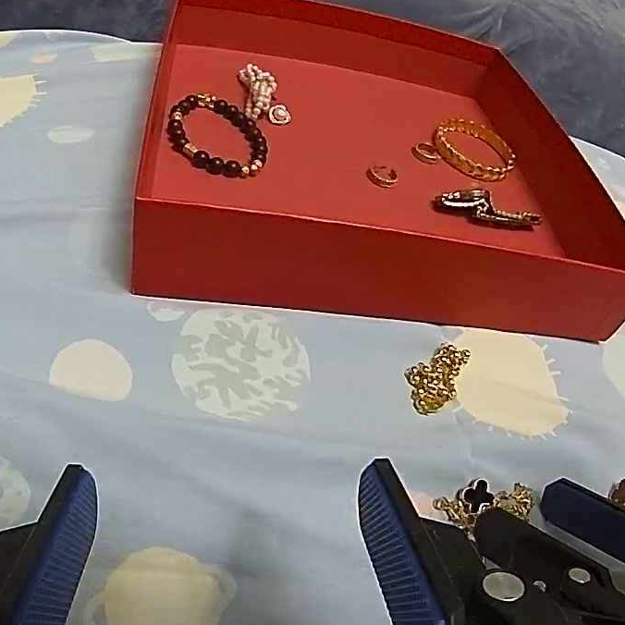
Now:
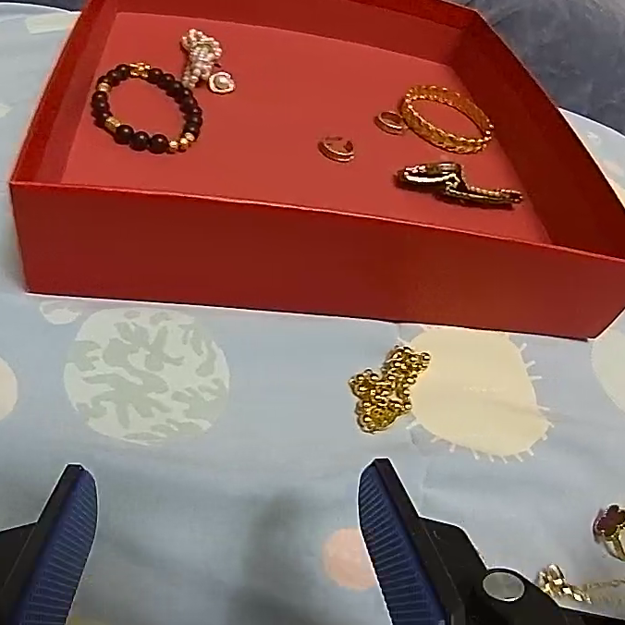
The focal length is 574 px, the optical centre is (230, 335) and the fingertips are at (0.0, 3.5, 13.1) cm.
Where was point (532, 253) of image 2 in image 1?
[550, 267]
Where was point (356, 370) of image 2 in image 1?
[410, 363]
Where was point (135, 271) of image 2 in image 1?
[225, 277]
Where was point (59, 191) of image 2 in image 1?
[170, 207]
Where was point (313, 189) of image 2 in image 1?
[365, 210]
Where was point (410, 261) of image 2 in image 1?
[449, 272]
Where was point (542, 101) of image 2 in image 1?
[555, 131]
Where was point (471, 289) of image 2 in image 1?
[500, 297]
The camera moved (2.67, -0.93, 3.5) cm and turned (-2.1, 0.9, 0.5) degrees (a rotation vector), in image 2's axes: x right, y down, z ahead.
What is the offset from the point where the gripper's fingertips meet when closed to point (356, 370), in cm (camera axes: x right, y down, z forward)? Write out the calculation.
In image 1: (410, 363)
Lens distortion: too large to triangulate
Depth ≈ 19.3 cm
Right of the camera = (x − centre x) × depth ÷ focal length = (356 − 230) × 19.3 ÷ 574 = 4.2 cm
Down from the camera = (y − centre y) × depth ÷ focal length = (370 − 335) × 19.3 ÷ 574 = 1.2 cm
Offset = (right, down, depth) − fingertips = (4.2, 1.2, 19.3) − (0.0, 3.5, 13.1) = (4.2, -2.3, 6.2) cm
If I closed now, would that point be between the fingertips? no
